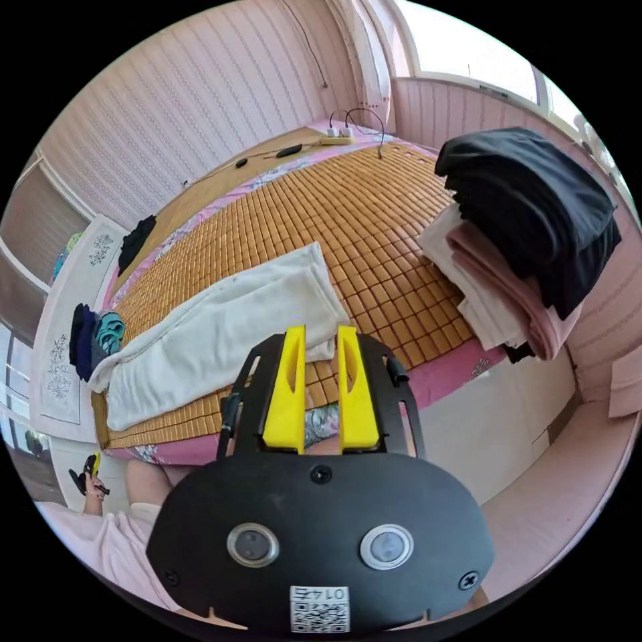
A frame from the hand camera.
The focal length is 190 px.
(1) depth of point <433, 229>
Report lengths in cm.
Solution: About 29 cm
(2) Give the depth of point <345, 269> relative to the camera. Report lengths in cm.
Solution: About 39 cm
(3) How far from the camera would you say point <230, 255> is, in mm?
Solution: About 522 mm
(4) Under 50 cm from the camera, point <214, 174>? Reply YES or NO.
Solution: NO
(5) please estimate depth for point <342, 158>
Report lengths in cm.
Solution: About 62 cm
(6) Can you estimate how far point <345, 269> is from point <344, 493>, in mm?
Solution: About 387 mm
